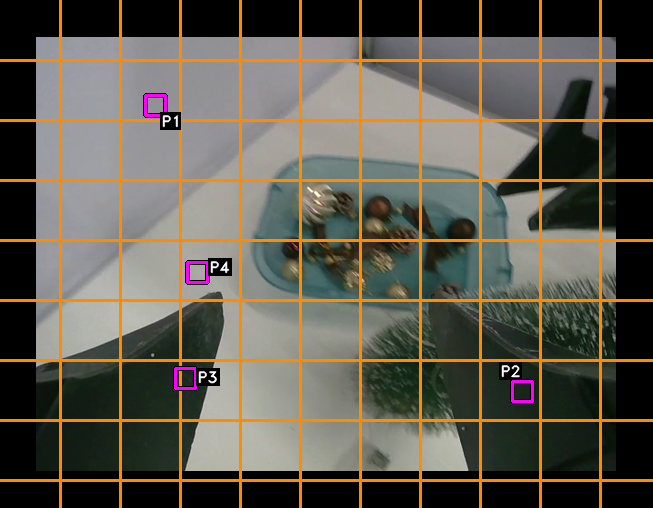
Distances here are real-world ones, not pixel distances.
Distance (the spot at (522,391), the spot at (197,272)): 57.7 cm.
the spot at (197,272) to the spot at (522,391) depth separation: 51.3 cm.
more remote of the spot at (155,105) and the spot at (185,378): The spot at (155,105).
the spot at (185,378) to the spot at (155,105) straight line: 55.6 cm.
